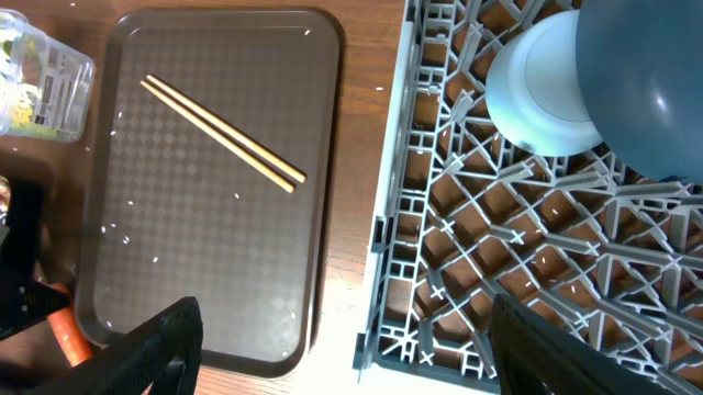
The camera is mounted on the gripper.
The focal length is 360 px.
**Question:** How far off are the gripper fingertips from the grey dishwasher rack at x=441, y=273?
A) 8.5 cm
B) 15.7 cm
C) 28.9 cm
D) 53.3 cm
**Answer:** C

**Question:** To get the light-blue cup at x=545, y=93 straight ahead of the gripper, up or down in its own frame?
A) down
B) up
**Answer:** B

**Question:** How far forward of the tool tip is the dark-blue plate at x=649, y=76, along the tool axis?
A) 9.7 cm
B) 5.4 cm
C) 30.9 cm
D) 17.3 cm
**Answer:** D

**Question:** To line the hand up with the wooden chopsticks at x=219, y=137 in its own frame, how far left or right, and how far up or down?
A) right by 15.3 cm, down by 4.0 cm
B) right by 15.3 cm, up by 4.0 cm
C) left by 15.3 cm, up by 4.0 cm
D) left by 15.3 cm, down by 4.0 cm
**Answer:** D

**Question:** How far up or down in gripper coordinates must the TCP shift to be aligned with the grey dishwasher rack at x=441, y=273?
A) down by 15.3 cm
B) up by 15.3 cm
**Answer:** A

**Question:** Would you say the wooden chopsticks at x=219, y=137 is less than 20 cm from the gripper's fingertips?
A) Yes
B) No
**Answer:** B

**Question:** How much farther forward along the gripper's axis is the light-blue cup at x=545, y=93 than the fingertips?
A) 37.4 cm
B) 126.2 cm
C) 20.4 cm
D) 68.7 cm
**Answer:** C

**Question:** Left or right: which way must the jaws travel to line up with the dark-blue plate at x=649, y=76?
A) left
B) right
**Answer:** B

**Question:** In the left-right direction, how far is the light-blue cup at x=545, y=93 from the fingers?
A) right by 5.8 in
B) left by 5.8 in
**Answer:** A

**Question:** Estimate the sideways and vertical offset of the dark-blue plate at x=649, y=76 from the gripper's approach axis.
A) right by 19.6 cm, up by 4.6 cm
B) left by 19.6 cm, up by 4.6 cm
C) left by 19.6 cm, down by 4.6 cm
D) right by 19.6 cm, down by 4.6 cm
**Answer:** A

